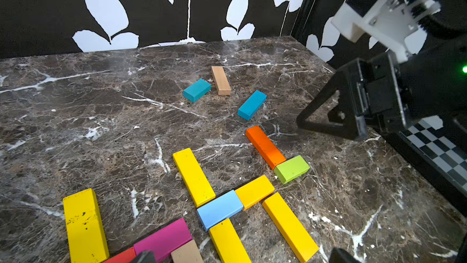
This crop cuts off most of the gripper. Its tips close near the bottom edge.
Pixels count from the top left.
Left or right of the claw is the pink bar at [173, 236]?
left
Along the direction of approach, how far does the light blue bar at [221, 208] lie ahead of the tips? Answer in cm.
13.1
What's the remaining forward stroke to the pink bar at [173, 236]? Answer in cm.
9.2
Left or right of the gripper: the light blue bar at [221, 208]?
left
